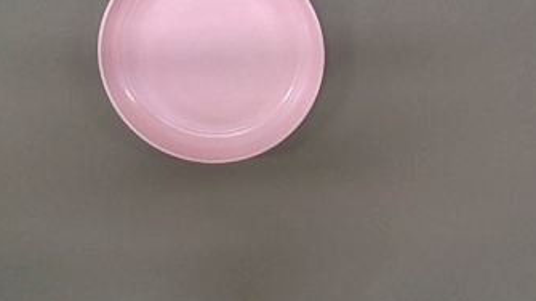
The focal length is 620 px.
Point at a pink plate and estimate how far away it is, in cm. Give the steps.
Position in the image: (212, 55)
Opposite edges: (108, 2), (312, 103)
Span in pixels = √((312 − 108)² + (103 − 2)²) = 228 px
Real span ≈ 19.9 cm
Distance from the camera = focal length × real span / span in pixels = 620 × 19.9 / 228 = 54.1 cm
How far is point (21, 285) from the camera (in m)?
0.64
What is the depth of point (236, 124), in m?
0.58
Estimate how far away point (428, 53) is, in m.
0.57
